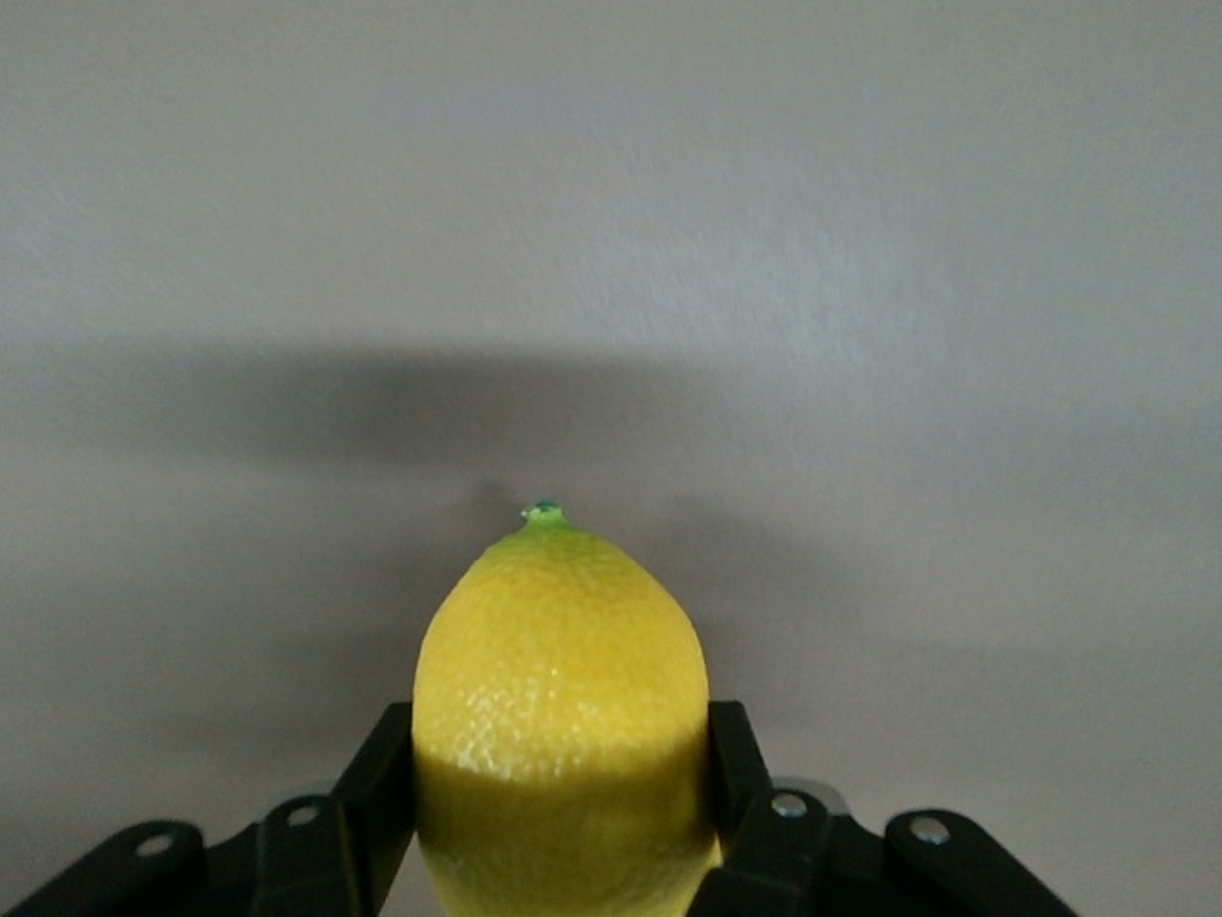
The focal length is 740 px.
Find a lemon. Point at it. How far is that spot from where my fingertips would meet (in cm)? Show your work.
Where the fingertips would meet: pixel (567, 730), depth ≈ 16.4 cm
Lemon: pixel (562, 692), depth ≈ 12.5 cm
Ahead = object depth − fingertip depth = 12.5 − 16.4 = -3.9 cm
Right of the fingertips ≈ 0.2 cm
Down from the fingertips ≈ -2.1 cm
Total distance = √(ahead² + right² + down²) = √((-3.9)² + 0.2² + (-2.1)²) = 4.4 cm
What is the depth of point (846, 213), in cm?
19.3
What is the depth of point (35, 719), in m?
0.22
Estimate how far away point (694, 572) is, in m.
0.21
